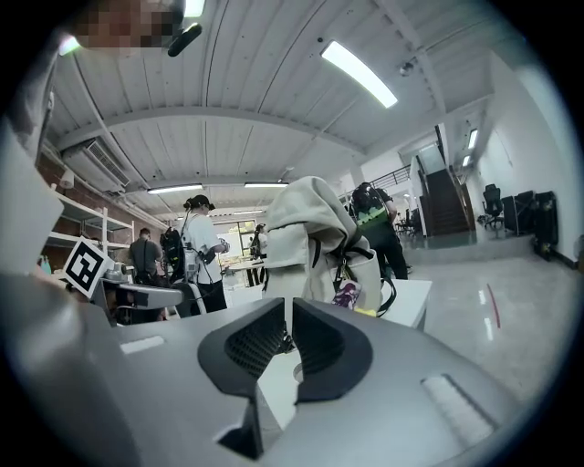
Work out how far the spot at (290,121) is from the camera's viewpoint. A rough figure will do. 184 cm
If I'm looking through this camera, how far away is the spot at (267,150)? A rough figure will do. 252 cm
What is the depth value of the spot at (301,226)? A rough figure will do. 30 cm
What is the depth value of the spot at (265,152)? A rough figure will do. 257 cm
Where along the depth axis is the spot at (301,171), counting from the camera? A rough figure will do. 360 cm
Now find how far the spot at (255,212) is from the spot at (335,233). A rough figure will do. 433 cm
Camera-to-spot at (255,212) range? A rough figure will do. 440 cm
